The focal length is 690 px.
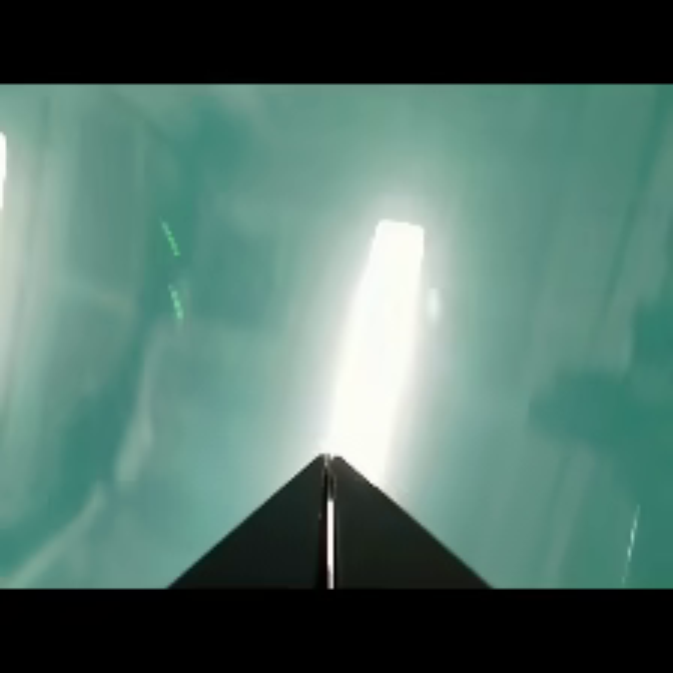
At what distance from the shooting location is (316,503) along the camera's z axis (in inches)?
5.42

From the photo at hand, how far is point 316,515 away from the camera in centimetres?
13.2

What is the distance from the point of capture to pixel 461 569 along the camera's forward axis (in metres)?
0.111

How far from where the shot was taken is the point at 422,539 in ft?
0.400
